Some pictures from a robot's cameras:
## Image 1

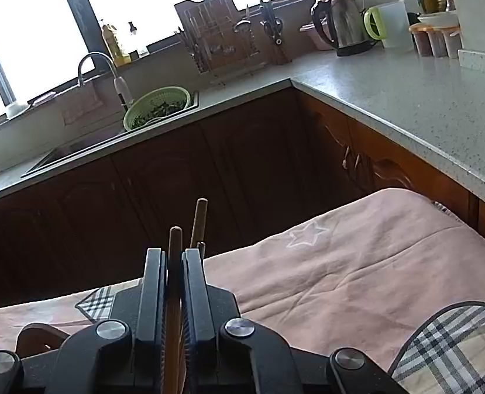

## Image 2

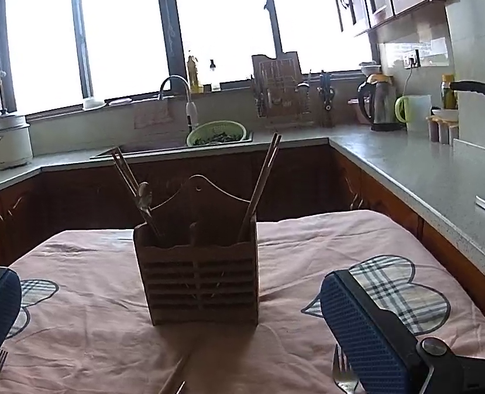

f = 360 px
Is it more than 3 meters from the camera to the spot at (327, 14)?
no
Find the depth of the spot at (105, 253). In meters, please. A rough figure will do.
Depth: 0.63 meters.
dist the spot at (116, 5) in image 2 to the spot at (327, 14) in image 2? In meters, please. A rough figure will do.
~1.33 meters
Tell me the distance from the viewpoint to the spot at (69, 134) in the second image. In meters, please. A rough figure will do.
That's 2.03 meters.
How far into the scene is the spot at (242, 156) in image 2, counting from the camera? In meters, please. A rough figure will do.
Depth: 1.48 meters.
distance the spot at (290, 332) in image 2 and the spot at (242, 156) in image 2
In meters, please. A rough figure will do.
Around 1.13 meters, point to point.
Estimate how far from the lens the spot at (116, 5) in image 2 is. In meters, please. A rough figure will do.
Somewhere near 1.93 meters.
